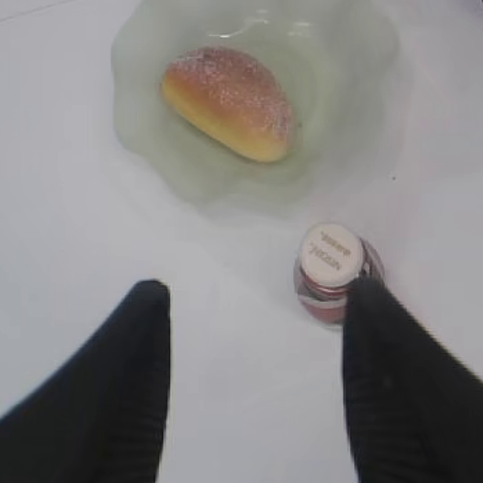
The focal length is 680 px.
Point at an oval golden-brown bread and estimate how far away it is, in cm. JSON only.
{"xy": [219, 87], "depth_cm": 49.3}
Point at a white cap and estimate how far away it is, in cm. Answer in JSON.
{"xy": [332, 255], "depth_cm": 34.0}
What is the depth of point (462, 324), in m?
0.474
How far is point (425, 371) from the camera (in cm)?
8.7
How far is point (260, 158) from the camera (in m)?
0.509
